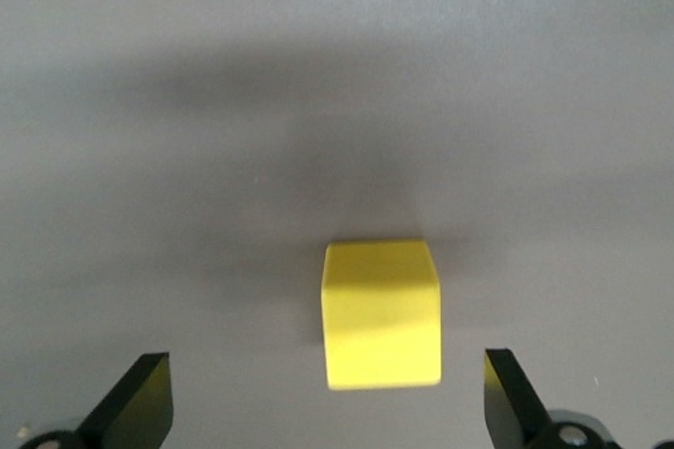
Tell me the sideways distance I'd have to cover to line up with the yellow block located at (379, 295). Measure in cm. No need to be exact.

right by 2 cm

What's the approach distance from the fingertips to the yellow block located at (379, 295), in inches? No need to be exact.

2 in

